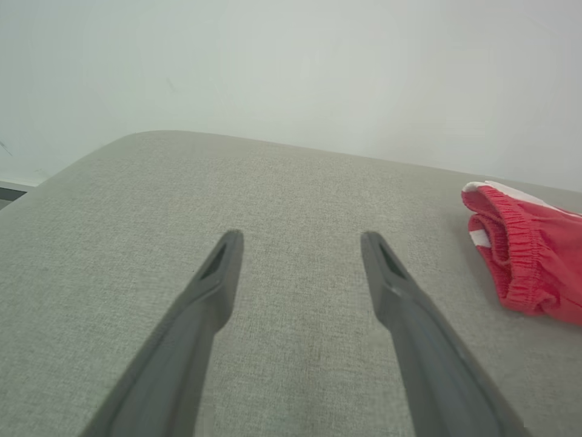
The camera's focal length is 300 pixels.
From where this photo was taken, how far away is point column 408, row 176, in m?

approximately 0.378 metres

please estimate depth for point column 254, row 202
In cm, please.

approximately 29.2 centimetres

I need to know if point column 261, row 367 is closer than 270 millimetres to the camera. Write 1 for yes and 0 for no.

1

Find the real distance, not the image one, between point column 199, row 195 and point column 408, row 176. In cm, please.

approximately 25.8 centimetres

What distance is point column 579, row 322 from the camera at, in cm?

approximately 20.0 centimetres

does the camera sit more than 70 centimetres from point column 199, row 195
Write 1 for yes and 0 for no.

0

